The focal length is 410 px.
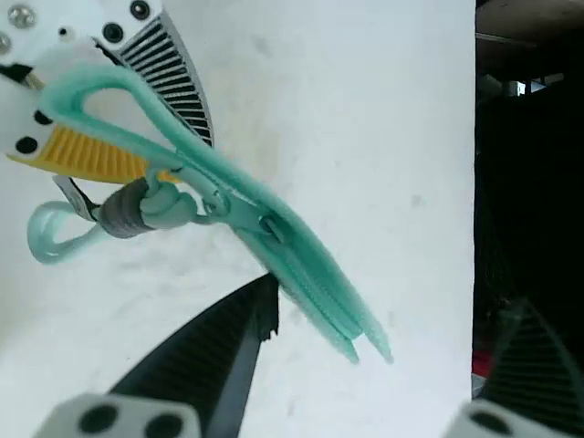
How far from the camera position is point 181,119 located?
0.156 meters

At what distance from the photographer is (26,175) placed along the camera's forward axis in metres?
0.252

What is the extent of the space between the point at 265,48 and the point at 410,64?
0.570ft

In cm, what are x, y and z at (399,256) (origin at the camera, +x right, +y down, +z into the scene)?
(10.5, 4.0, 43.7)

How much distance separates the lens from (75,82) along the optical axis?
118mm

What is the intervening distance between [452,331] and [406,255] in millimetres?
126

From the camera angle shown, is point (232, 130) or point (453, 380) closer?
point (232, 130)

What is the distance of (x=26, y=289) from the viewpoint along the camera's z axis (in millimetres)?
254

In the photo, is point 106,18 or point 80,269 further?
point 80,269

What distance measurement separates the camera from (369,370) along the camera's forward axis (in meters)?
0.421

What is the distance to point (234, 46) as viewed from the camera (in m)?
0.325

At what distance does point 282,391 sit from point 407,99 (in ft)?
1.032

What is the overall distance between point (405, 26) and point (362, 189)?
17.8cm

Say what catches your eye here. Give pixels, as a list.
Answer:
- teal pouch [301,251]

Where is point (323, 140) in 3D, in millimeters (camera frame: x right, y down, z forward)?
(21, -73, 377)

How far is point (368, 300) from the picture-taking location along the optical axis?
415mm

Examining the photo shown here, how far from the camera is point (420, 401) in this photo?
0.467 metres

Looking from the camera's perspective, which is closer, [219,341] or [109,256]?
[219,341]
